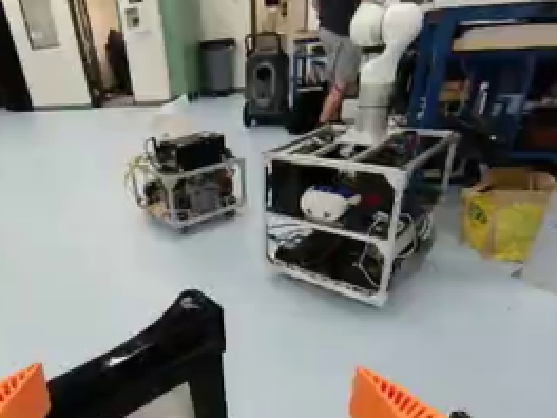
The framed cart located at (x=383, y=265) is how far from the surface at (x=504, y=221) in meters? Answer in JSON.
{"value_m": 0.76}
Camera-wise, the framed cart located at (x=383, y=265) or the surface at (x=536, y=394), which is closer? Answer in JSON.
{"value": "surface at (x=536, y=394)"}
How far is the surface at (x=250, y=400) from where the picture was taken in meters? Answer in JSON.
{"value_m": 1.08}
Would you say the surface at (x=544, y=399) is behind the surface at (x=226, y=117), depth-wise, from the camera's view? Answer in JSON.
{"value": false}
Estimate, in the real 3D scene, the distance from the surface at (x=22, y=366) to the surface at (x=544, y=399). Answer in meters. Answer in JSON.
{"value_m": 1.67}
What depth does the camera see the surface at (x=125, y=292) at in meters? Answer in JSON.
{"value_m": 1.63}
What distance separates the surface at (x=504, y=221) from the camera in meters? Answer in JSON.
{"value_m": 1.92}
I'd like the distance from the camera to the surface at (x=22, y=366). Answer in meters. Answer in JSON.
{"value_m": 1.18}
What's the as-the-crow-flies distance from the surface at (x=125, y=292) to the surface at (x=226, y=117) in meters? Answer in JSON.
{"value_m": 4.17}
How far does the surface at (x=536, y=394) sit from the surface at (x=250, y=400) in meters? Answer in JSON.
{"value_m": 0.82}
